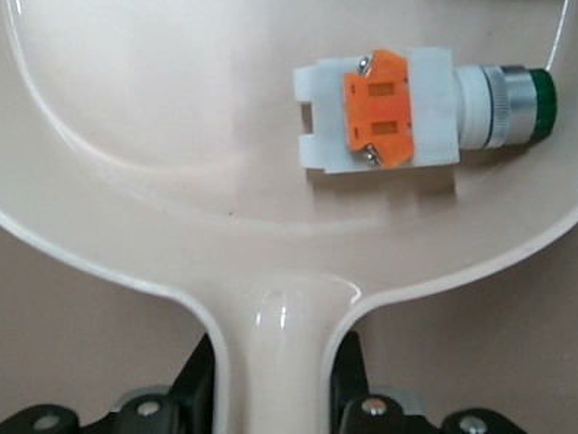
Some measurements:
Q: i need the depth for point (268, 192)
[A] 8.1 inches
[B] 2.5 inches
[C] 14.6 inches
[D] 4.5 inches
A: A
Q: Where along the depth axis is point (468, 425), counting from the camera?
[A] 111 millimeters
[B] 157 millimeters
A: A
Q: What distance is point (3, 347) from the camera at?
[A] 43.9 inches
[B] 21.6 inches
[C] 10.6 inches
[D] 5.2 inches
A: C
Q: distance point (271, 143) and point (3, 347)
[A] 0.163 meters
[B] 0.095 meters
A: A
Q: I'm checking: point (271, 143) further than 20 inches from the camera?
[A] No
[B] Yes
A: A
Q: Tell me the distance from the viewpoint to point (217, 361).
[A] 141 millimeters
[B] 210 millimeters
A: A
